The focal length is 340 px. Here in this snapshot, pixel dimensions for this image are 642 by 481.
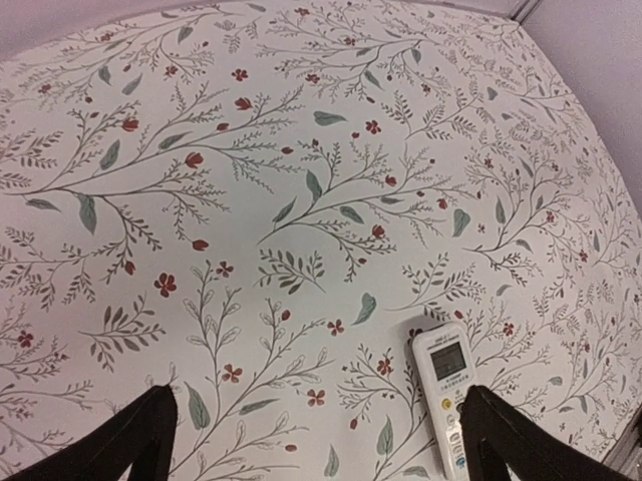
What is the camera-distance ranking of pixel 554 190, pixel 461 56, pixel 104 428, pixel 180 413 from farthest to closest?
pixel 461 56, pixel 554 190, pixel 180 413, pixel 104 428

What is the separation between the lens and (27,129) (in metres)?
0.24

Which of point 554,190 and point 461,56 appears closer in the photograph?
point 554,190

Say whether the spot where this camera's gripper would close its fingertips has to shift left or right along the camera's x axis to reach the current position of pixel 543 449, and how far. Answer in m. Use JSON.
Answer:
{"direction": "right", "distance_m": 0.050}

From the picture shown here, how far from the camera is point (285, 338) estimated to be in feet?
0.78

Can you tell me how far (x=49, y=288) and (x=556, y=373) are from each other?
0.47m

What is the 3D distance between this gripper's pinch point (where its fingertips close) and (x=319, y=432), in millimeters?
155

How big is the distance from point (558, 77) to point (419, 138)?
438mm

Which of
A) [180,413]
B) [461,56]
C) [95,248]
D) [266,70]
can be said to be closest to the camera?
[180,413]

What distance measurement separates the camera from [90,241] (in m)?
0.23

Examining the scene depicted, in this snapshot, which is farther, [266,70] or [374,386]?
[266,70]

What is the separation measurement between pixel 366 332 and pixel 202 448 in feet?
0.49

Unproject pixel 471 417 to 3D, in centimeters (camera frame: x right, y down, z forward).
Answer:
(4.7, 5.5, 8.7)

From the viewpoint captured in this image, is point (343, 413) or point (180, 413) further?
point (343, 413)

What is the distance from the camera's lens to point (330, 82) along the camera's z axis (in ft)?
1.08

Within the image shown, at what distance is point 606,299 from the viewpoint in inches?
13.23

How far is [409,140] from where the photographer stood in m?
0.33

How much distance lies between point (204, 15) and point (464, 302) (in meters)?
0.42

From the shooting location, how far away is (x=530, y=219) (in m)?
0.34

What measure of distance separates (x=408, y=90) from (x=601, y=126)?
0.48 metres

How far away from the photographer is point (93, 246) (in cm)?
22.5

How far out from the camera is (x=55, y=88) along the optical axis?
258 millimetres

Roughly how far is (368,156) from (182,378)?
0.24 metres

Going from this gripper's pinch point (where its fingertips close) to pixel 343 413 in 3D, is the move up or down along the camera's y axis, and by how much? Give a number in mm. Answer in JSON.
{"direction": "down", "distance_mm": 78}

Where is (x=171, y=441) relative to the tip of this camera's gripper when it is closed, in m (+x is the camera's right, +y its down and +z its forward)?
(-0.046, 0.012, -0.005)

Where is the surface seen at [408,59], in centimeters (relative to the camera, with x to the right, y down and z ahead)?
(11.2, -21.8, 37.7)

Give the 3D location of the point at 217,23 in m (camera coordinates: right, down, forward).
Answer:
(-0.116, -0.243, 0.330)
